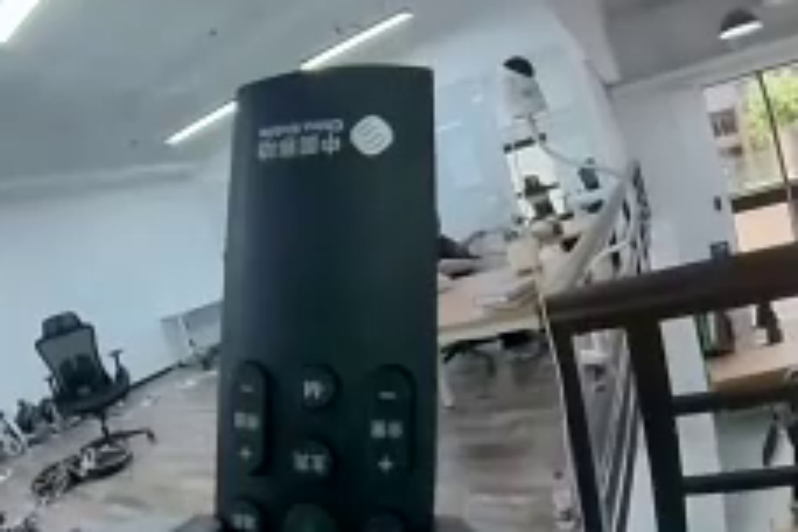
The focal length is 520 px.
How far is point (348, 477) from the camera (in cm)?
9.5
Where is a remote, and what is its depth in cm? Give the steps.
Location: (334, 176)
Edges: (218, 437), (431, 442)
Apparent size = √((431 - 218)² + (442 - 437)²) = 213 px
Real size ≈ 4.1 cm
Depth = focal length · real size / apparent size = 520 · 4.1 / 213 = 10.0 cm
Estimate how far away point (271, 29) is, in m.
5.517
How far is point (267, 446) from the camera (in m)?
0.096
